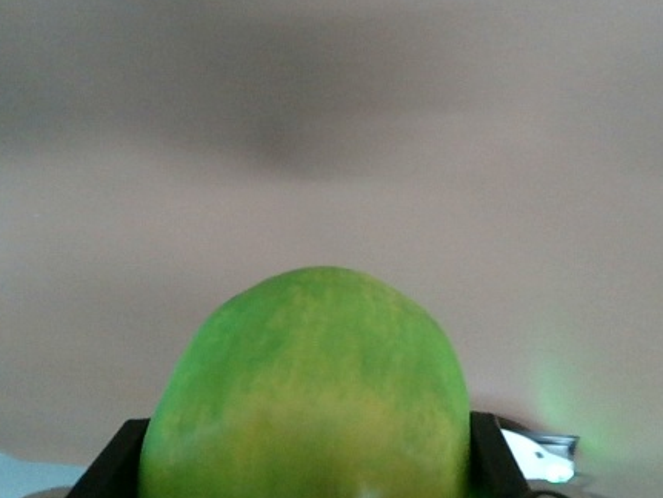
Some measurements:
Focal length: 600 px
Ranking the point at (474, 278) and the point at (505, 108) by depth, the farther comes out as the point at (474, 278).
In this image, the depth of the point at (566, 257) is roughly 36 centimeters.
The point at (505, 108) and the point at (497, 409) sit about 32 centimeters from each other.
The range from the camera to the point at (497, 409) is 52 centimeters.
Between the point at (566, 257) and the point at (354, 191), the distance is 14 centimeters.
Judging by eye, the point at (483, 400) is 51 centimeters from the camera.
